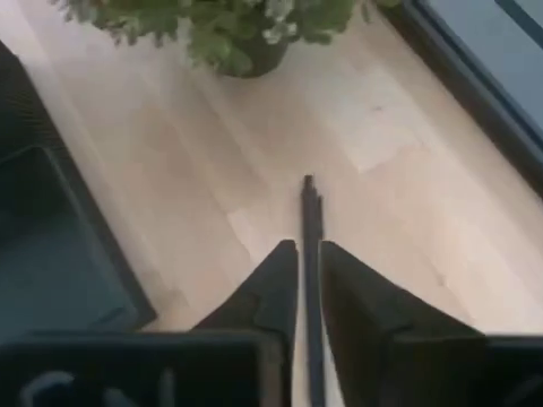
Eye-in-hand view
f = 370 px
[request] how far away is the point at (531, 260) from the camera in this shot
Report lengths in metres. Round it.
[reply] 0.24
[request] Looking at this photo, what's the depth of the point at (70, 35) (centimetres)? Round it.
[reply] 26
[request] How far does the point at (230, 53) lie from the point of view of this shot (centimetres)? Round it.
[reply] 14
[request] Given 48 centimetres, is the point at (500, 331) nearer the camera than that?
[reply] yes
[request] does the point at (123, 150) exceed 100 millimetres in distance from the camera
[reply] yes
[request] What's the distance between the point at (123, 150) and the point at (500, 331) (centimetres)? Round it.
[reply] 27
